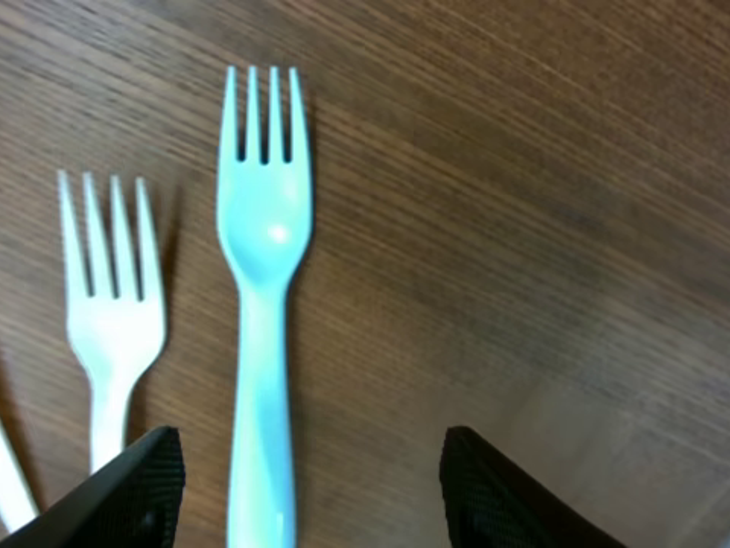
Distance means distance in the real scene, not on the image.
<question>What distance is there between pixel (423, 98) and pixel (641, 203)? Round it. Use a full sentence.</question>
<answer>In the real scene, pixel (423, 98) and pixel (641, 203) are separated by 3 inches, point to point.</answer>
<question>What's the depth of pixel (641, 203) in this frame? Round it. Use a full sentence.</question>
<answer>Pixel (641, 203) has a depth from the camera of 6 inches.</answer>
<question>What's the camera depth reading for pixel (143, 70)? Round it. Use a full sentence.</question>
<answer>The z-distance from the camera to pixel (143, 70) is 5 inches.</answer>
<question>Which one is closer to the lens, pixel (663, 256) or pixel (423, 98), in this image? Use a full sentence.</question>
<answer>Between pixel (663, 256) and pixel (423, 98), the one more in the foreground is pixel (423, 98).</answer>
<question>distance from camera to pixel (234, 114)? Round it. Use a full sentence.</question>
<answer>Relative to the camera, pixel (234, 114) sits at a depth of 5 inches.</answer>
<question>Could you estimate how far pixel (88, 35) is from the camera? Round it. Use a full sentence.</question>
<answer>The distance from the camera to pixel (88, 35) is 5 inches.</answer>
<question>What's the depth to pixel (69, 177)? Round it. Use a full sentence.</question>
<answer>From the lens, pixel (69, 177) is about 5 inches away.</answer>
<question>Distance between pixel (663, 256) and pixel (69, 177) please
Round it. Use a full sentence.</question>
<answer>The segment joining pixel (663, 256) and pixel (69, 177) has a length of 7 inches.</answer>
